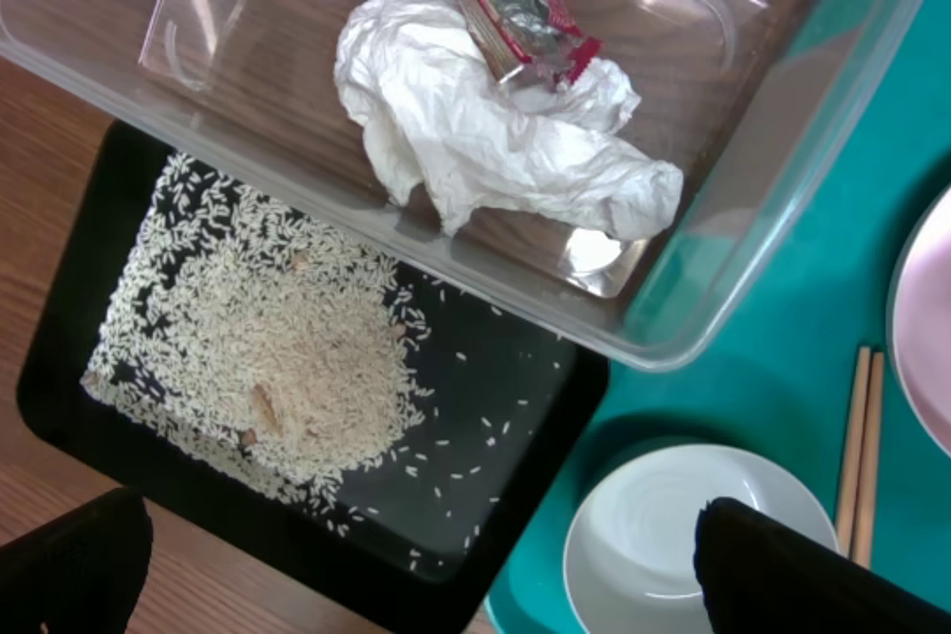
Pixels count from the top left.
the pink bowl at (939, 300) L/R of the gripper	right
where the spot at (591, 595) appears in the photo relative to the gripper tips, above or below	below
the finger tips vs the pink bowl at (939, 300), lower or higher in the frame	lower
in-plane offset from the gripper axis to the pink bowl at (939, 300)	right by 23.7 cm, then down by 3.5 cm
